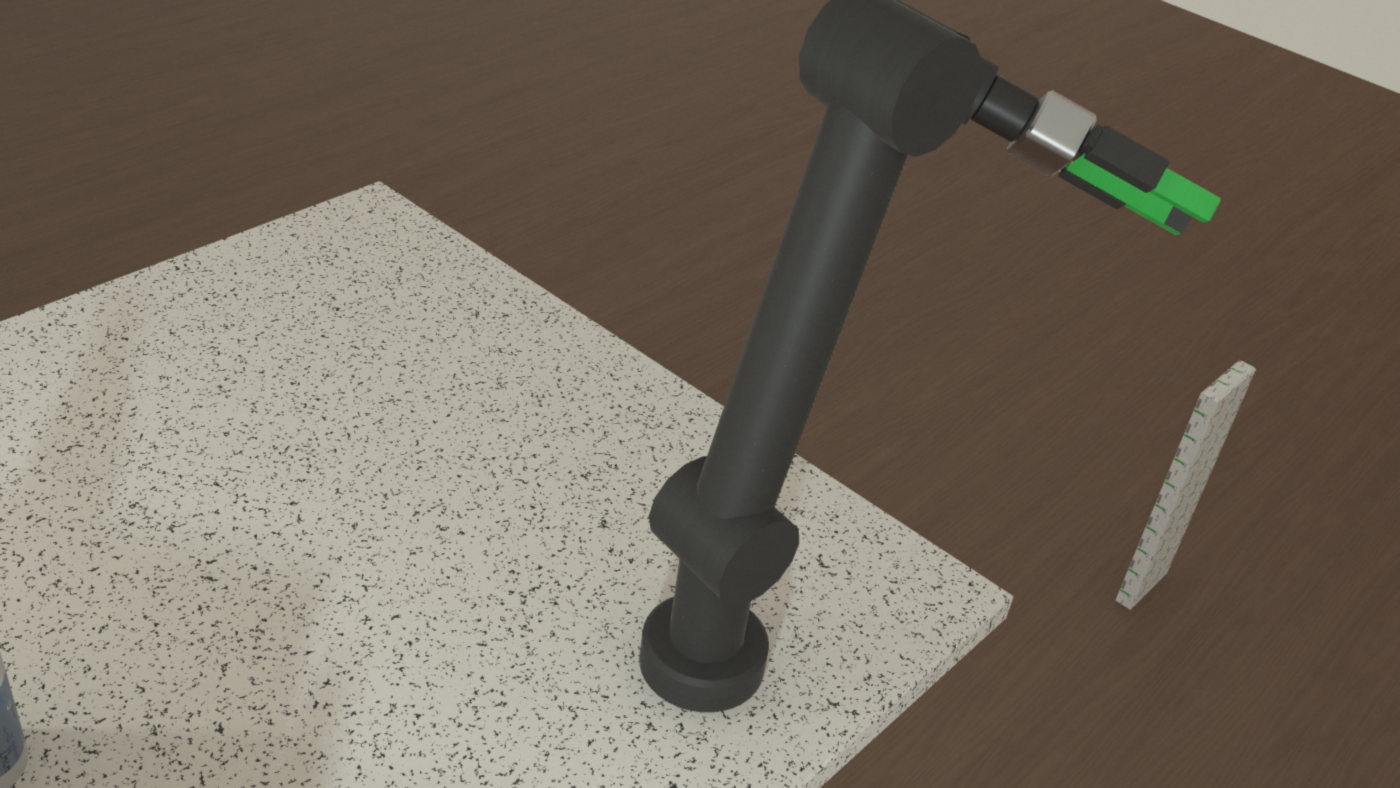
Question: depth of point (1187,781)
(in metres)
Answer: 2.22 m.

Question: For the log: distance between point (653,185) and point (471,118)? (in metres)
Answer: The distance is about 0.53 m.

Question: Farther one, point (921,161) or point (648,653)?
Answer: Point (921,161) is more distant.

